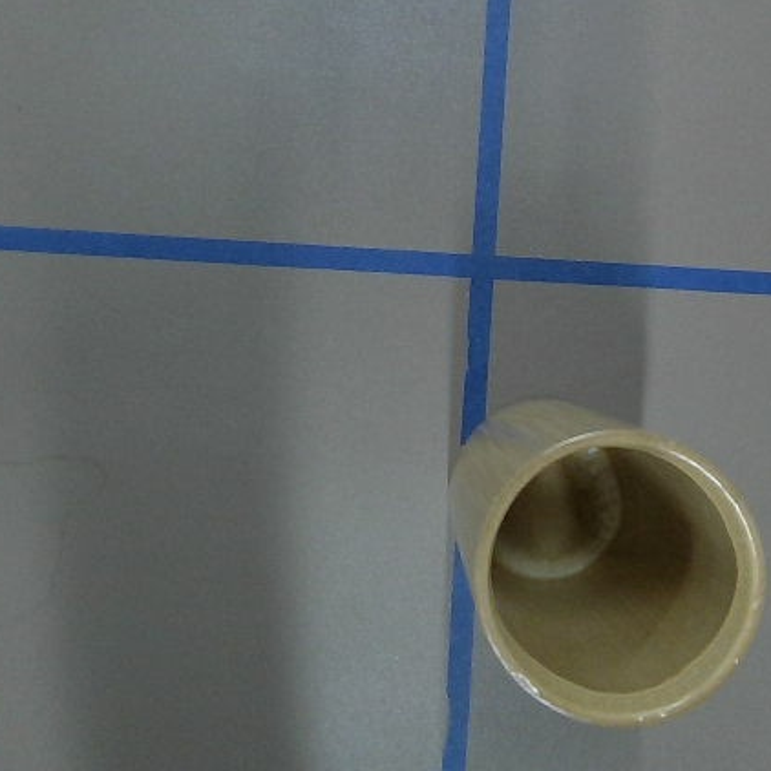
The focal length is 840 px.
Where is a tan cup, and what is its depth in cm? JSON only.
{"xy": [611, 550], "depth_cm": 34.9}
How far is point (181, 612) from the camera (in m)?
0.353
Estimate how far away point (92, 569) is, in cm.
35.1
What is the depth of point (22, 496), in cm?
34.9
